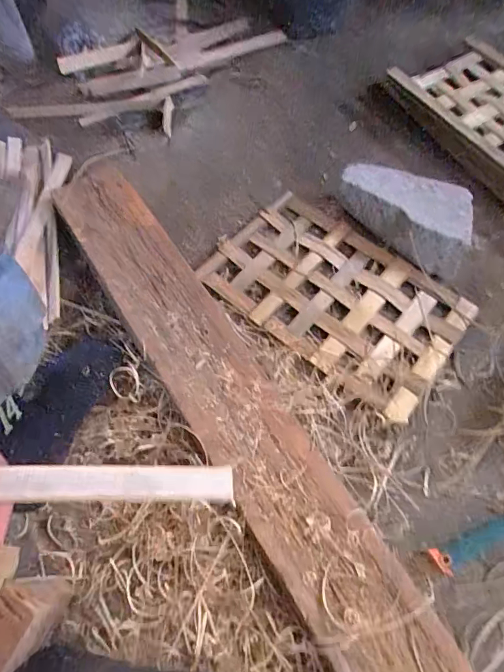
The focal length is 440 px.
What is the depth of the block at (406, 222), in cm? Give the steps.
Edge pixels: (338, 189), (472, 239)
Real size ≈ 22.2 cm
Apparent size = √((472 - 338)² + (239 - 189)²) = 143 px
Depth = focal length · real size / apparent size = 440 · 22.2 / 143 = 68.3 cm
